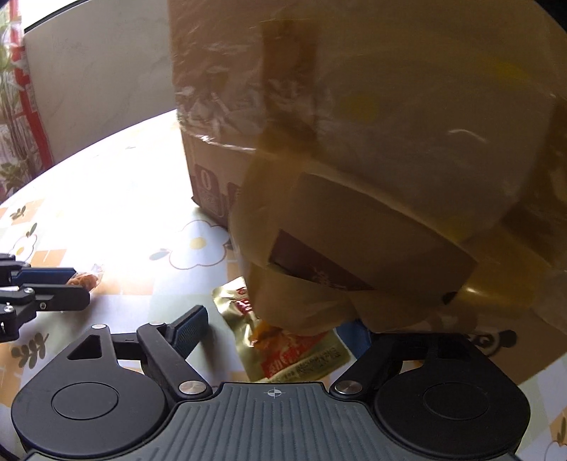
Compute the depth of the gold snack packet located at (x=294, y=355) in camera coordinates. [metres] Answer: 0.15 metres
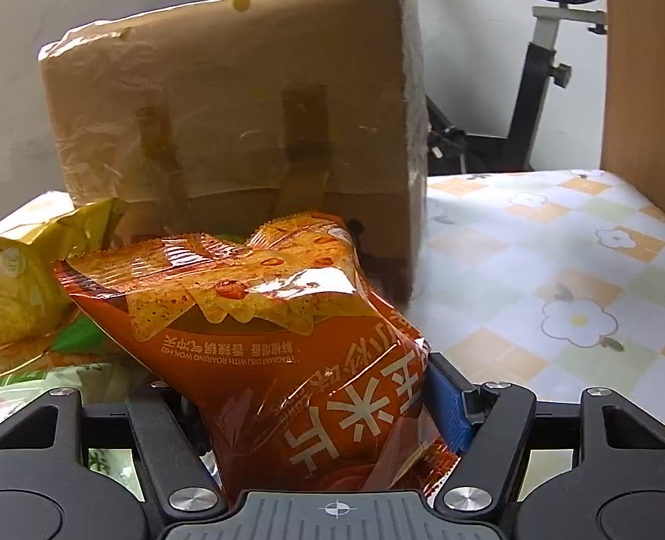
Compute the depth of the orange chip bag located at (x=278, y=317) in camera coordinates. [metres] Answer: 0.10 metres
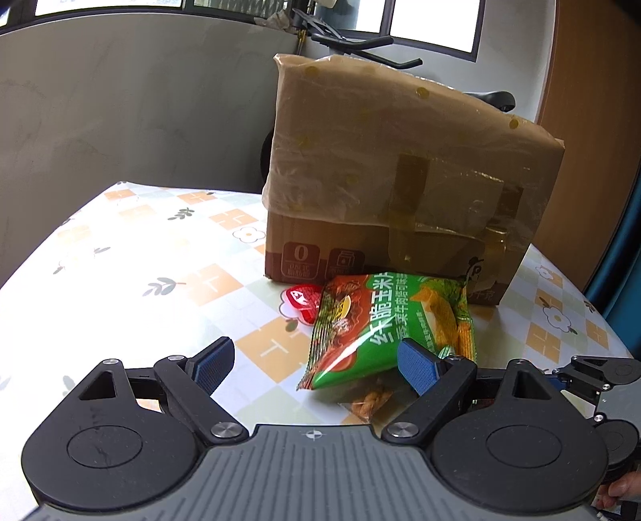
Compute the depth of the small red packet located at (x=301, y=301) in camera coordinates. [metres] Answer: 0.27 metres
